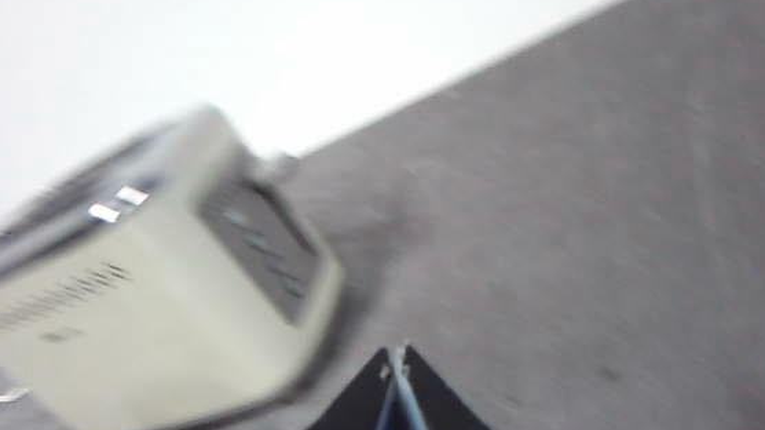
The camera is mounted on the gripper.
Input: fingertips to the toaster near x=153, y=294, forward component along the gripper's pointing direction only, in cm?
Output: approx. 23.1 centimetres
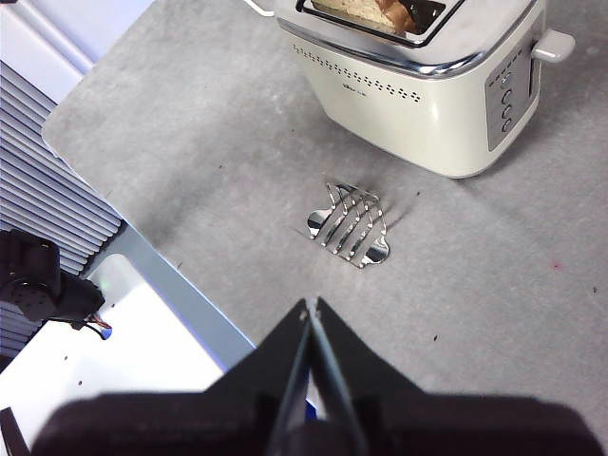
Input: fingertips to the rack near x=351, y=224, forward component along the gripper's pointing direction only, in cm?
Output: approx. 36.5 centimetres
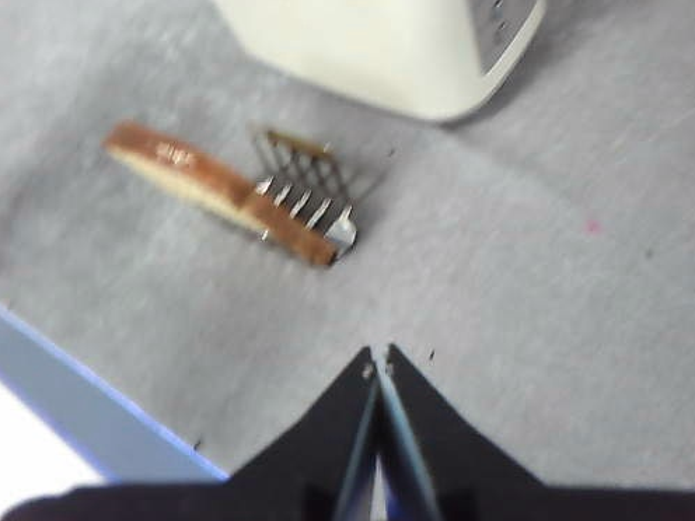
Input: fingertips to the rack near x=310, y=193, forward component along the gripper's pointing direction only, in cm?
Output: approx. 35.1 centimetres
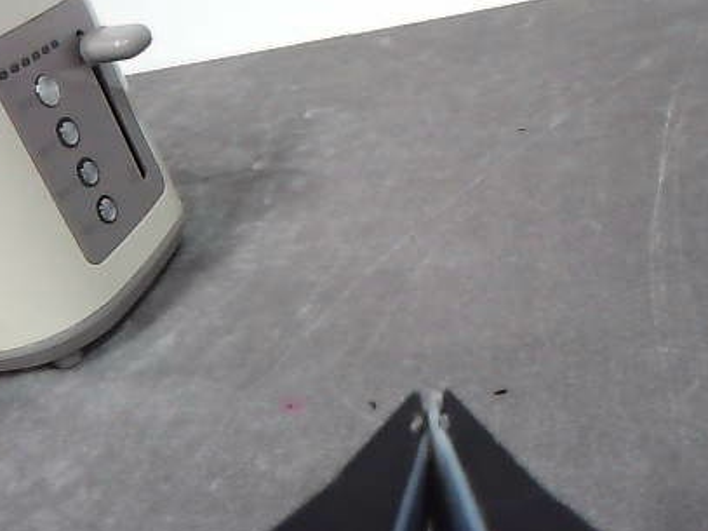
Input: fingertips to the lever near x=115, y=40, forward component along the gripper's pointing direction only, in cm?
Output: approx. 27.1 centimetres
